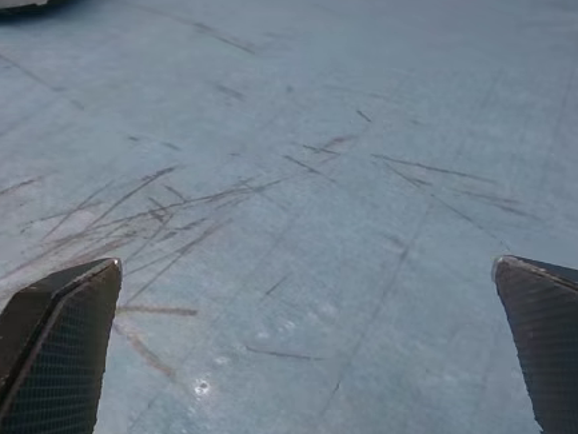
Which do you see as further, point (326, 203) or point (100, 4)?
point (100, 4)

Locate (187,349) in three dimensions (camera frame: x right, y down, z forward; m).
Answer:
(-0.028, 0.037, 0.144)

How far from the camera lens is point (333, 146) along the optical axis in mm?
218

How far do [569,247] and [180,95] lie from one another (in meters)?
0.171

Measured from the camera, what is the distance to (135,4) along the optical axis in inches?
12.45

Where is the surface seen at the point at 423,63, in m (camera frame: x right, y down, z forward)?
(0.070, -0.080, 0.279)

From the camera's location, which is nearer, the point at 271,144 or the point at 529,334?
the point at 529,334

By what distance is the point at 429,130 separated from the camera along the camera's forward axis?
234 mm

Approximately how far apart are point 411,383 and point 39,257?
0.119 m

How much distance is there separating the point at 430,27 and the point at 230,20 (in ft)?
0.380

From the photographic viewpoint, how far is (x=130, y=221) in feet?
0.586

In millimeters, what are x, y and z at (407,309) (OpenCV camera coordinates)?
(35, 27, 159)

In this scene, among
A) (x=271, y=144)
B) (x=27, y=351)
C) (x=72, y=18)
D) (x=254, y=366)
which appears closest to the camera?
(x=27, y=351)

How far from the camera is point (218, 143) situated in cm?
21.6

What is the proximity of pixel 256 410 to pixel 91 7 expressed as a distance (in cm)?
27.5

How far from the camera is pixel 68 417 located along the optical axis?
0.241 feet

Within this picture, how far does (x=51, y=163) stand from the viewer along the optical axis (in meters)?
0.202

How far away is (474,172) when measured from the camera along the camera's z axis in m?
0.215

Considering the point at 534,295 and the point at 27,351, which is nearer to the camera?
the point at 27,351

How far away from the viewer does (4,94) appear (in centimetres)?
23.7

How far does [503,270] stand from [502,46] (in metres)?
0.237

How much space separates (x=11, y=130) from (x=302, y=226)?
13.5 centimetres

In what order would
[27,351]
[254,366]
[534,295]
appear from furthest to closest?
[254,366] > [534,295] > [27,351]
